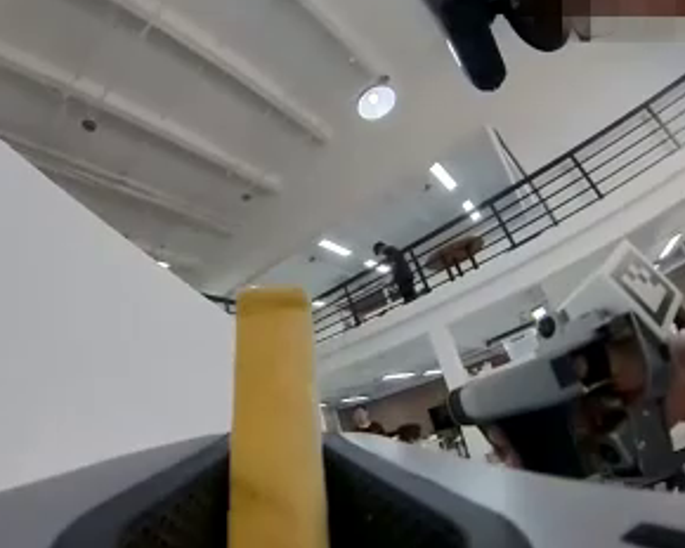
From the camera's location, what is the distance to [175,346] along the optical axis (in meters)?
2.52

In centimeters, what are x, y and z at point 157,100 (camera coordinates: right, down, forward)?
(-281.5, -276.1, 472.9)

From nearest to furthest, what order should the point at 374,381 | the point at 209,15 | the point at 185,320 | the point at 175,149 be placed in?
the point at 185,320
the point at 209,15
the point at 175,149
the point at 374,381

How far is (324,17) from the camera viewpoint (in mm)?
4334

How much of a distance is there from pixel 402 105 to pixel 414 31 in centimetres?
135.3

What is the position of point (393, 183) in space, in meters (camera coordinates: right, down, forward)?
(0.898, -1.560, 6.132)

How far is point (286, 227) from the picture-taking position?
7.23 meters

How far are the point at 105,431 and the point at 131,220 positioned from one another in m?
5.96

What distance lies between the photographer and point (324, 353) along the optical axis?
6.00 metres

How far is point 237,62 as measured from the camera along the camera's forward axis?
15.295ft

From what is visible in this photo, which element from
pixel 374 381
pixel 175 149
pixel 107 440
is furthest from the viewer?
pixel 374 381

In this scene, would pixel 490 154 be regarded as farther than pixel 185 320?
Yes

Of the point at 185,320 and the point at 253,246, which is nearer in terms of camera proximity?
the point at 185,320

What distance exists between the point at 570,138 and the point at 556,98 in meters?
0.68

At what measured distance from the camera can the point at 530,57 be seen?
16.488ft

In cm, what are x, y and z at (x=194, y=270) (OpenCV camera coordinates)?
(-371.5, -8.0, 850.0)

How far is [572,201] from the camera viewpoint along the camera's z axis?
4664mm

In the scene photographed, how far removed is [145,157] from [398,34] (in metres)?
4.70

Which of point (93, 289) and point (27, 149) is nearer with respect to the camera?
point (93, 289)

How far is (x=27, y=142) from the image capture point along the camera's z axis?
4.09m

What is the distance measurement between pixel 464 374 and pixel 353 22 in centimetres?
518.2

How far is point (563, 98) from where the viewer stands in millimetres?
4780

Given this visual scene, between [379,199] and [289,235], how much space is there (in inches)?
78.14
